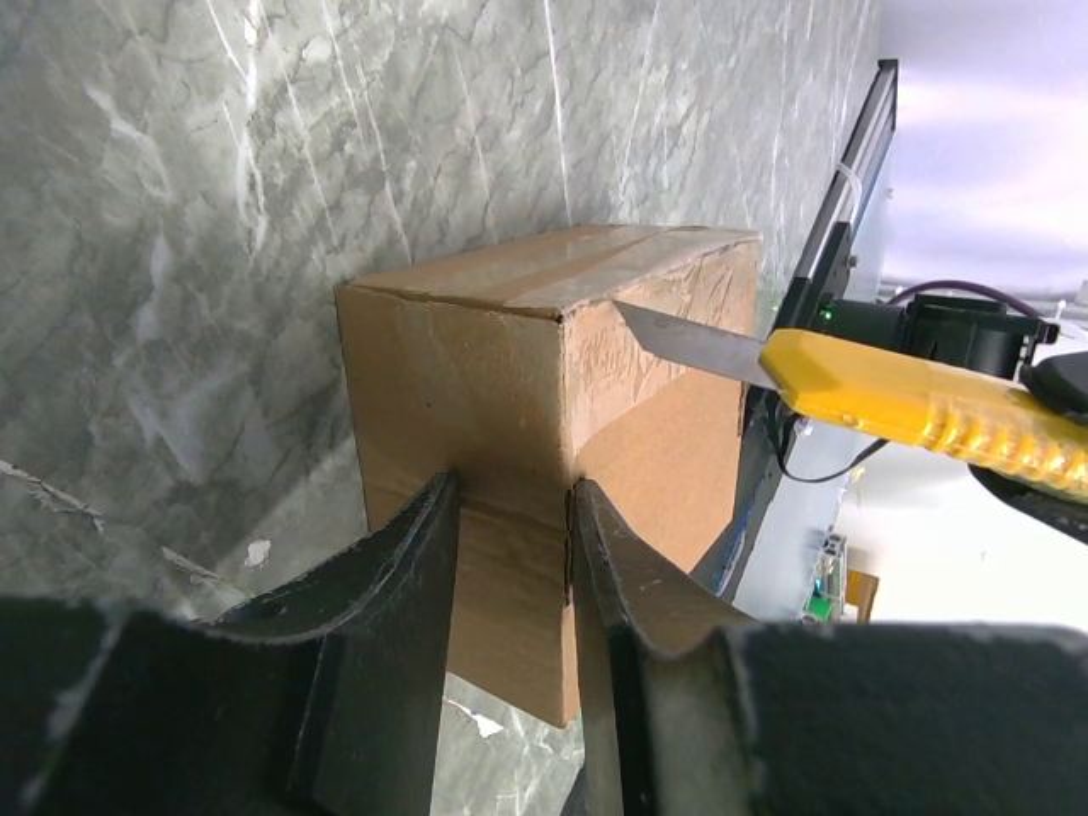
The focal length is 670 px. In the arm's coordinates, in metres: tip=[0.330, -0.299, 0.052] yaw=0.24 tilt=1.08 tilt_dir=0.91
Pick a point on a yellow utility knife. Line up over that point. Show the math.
Yellow utility knife: at (976, 417)
Where the gripper would land: (383, 451)
Error right in the picture ≈ 0.020 m
Error up in the picture ≈ 0.028 m
Picture right, in the arm's axes = (cos(yaw), sin(yaw)) = (cos(0.24), sin(0.24)) = (0.971, 0.238)
Picture up, in the arm's axes = (-sin(yaw), cos(yaw)) = (-0.238, 0.971)
Move = error right × picture right + error up × picture up = 0.020 × (0.971, 0.238) + 0.028 × (-0.238, 0.971) = (0.013, 0.032) m
New position = tip + move = (0.330, -0.299) + (0.013, 0.032) = (0.343, -0.267) m
Distance to move = √(0.013² + 0.032²) = 0.035 m
Already lined up (within 0.02 m)? 0.035 ≥ 0.02, so no
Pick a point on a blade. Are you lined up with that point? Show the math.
Blade: at (682, 340)
Where the gripper would land: (383, 451)
Error right in the picture ≈ 0.017 m
Error up in the picture ≈ 0.035 m
Picture right, in the arm's axes = (cos(yaw), sin(yaw)) = (cos(0.24), sin(0.24)) = (0.971, 0.238)
Picture up, in the arm's axes = (-sin(yaw), cos(yaw)) = (-0.238, 0.971)
Move = error right × picture right + error up × picture up = 0.017 × (0.971, 0.238) + 0.035 × (-0.238, 0.971) = (0.008, 0.038) m
New position = tip + move = (0.330, -0.299) + (0.008, 0.038) = (0.338, -0.261) m
Distance to move = √(0.008² + 0.038²) = 0.039 m
Lined up (within 0.02 m)? 0.039 ≥ 0.02, so no
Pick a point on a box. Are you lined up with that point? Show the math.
Box: at (497, 364)
Where the gripper would land: (383, 451)
Error right in the picture ≈ -0.011 m (measured parallel to the ground, though from here the point appears right of the landing spot)
Error up in the picture ≈ 0.031 m
Picture right, in the arm's axes = (cos(yaw), sin(yaw)) = (cos(0.24), sin(0.24)) = (0.971, 0.238)
Picture up, in the arm's axes = (-sin(yaw), cos(yaw)) = (-0.238, 0.971)
Move = error right × picture right + error up × picture up = -0.011 × (0.971, 0.238) + 0.031 × (-0.238, 0.971) = (-0.018, 0.027) m
New position = tip + move = (0.330, -0.299) + (-0.018, 0.027) = (0.312, -0.272) m
Distance to move = √((-0.018)² + 0.027²) = 0.032 m
Lined up (within 0.02 m)? 0.032 ≥ 0.02, so no
